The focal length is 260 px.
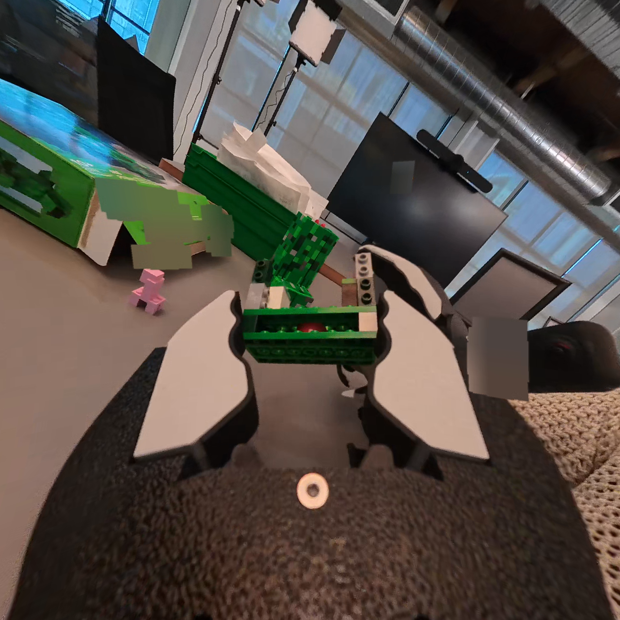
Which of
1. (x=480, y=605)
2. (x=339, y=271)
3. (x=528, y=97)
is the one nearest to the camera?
(x=480, y=605)

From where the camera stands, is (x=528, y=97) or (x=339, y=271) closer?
(x=339, y=271)

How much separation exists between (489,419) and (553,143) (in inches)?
172.79

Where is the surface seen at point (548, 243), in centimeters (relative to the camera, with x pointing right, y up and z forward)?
(373.9, 104.2, 408.4)

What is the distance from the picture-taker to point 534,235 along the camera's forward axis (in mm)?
4052

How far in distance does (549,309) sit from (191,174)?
5.622 metres

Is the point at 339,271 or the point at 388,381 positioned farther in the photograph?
the point at 339,271

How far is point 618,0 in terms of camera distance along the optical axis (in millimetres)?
1477

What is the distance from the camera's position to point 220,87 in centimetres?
353.2

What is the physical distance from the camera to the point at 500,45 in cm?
284.2

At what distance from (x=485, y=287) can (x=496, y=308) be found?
9.6 cm

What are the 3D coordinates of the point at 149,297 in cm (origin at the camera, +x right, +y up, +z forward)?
(-15.0, 1.2, 24.2)

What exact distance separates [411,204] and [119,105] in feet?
8.177

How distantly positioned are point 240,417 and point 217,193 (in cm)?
57.2

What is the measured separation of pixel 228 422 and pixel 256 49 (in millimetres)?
4784

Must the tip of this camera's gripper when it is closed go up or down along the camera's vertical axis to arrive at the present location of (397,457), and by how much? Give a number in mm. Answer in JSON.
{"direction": "down", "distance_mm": 48}

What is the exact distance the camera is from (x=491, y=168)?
3724 mm

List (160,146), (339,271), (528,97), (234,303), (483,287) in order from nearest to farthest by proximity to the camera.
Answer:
(234,303) < (339,271) < (483,287) < (160,146) < (528,97)

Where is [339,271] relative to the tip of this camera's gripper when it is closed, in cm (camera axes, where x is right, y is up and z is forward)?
(9.7, 11.7, 71.4)

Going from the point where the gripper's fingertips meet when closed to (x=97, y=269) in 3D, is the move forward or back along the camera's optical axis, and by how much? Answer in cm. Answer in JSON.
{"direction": "forward", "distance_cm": 11.5}

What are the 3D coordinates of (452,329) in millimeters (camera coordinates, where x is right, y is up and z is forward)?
(114, -16, 207)

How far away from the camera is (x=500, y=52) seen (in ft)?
9.557

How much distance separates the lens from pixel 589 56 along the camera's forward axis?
2357mm

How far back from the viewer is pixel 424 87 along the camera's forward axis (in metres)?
3.377

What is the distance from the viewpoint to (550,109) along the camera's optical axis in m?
3.113

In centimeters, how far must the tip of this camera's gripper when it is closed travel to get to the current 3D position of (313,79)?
450.1

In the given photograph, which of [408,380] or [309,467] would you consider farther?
[309,467]
